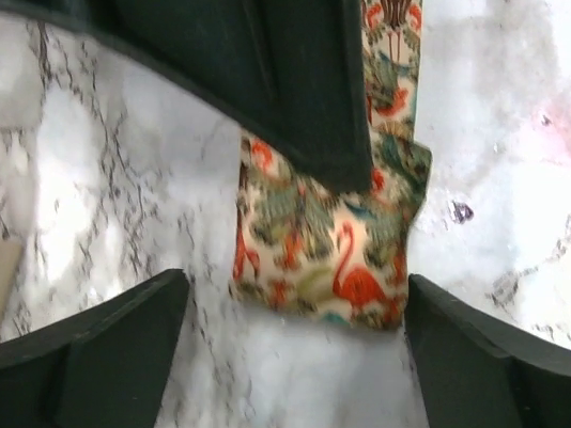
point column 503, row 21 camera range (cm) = 16
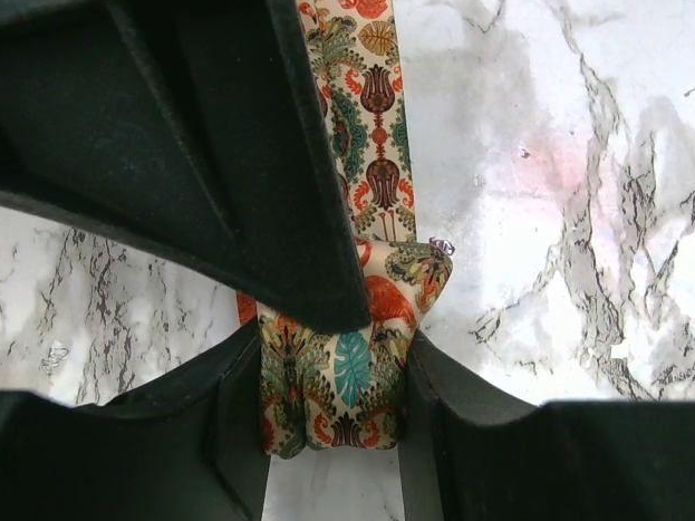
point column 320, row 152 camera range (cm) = 8
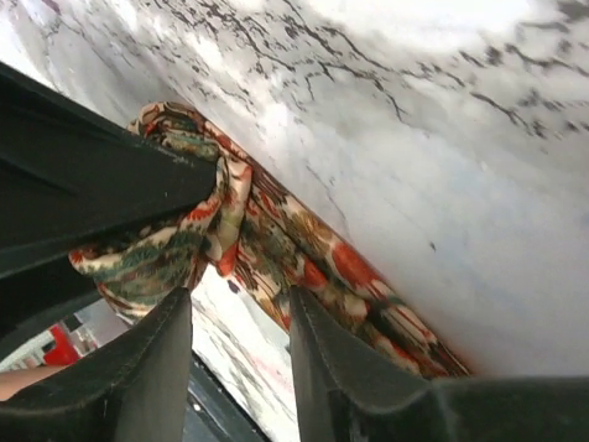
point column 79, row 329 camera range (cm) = 88
